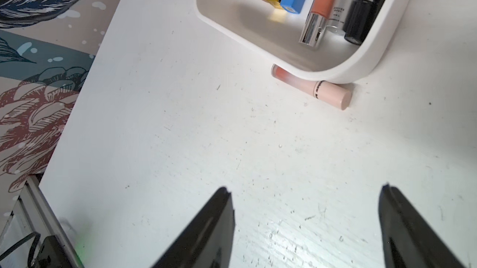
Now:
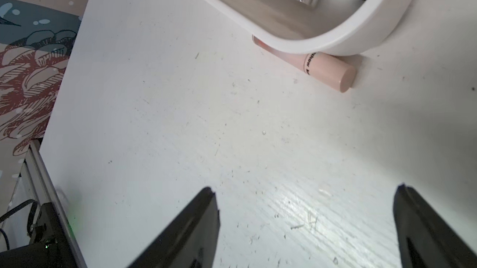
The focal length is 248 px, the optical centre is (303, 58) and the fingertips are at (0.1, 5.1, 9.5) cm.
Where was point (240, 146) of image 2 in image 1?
[259, 159]
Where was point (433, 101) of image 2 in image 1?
[405, 113]
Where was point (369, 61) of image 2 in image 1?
[360, 87]
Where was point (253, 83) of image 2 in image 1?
[270, 107]
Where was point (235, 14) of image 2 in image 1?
[263, 52]
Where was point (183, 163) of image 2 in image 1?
[205, 179]
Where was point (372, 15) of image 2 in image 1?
[364, 55]
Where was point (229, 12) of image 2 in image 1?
[259, 50]
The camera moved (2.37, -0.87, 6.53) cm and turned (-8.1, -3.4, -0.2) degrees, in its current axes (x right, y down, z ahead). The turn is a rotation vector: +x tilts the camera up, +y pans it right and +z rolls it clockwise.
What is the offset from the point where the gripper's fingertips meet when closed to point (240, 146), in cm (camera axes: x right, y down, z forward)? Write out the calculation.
Match in image 1: (259, 159)
Lens distortion: small
Without the rotation = (259, 159) rotated by (8.1, 3.4, 0.2) degrees = (275, 119)
Shift in x = 275 - 240 = 35 px
Pixels from centre = 275 - 303 = -28 px
Depth = (focal length · move right - pixels from centre · move ahead) / shift = (248 · 2.37 - (-28) · 6.53) / 35 = (587.76 - (-182.84)) / 35 = 770.6 / 35 = 22.0 cm
Right of the camera ≈ -5.6 cm
Down from the camera ≈ 7.3 cm
Offset = (right, down, depth) - fingertips = (-5.6, 7.3, 22.0) - (0.1, 5.1, 9.5) = (-5.7, 2.2, 12.5) cm
Between the fingers? no
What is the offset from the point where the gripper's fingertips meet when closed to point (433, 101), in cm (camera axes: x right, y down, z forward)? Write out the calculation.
Match in image 1: (405, 113)
Lens distortion: small
Without the rotation = (405, 113) rotated by (8.1, 3.4, 0.2) degrees = (420, 78)
Shift in y = 78 - 101 = -23 px
Pixels from centre = 78 - 58 = 20 px
Depth = (focal length · move down - pixels from centre · move ahead) / shift = (248 · (-0.87) - 20 · 6.53) / (-23) = (-215.76 - 130.6) / (-23) = -346.36 / (-23) = 15.1 cm
Right of the camera ≈ 7.9 cm
Down from the camera ≈ 2.4 cm
Offset = (right, down, depth) - fingertips = (7.9, 2.4, 15.1) - (0.1, 5.1, 9.5) = (7.8, -2.7, 5.6) cm
Between the fingers? no
